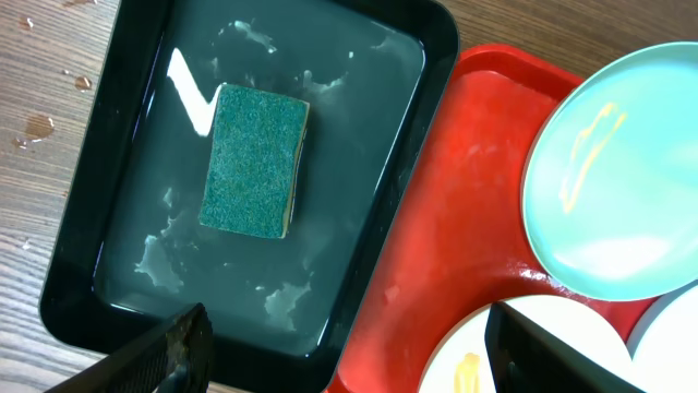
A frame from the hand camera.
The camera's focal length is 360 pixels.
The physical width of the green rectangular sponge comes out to 2.1 inches.
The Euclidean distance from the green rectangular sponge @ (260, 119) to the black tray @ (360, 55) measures 3.3 inches.
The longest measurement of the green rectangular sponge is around 3.5 inches.
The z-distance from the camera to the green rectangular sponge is 8.5 inches.
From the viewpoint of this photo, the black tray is 9.5 inches away.
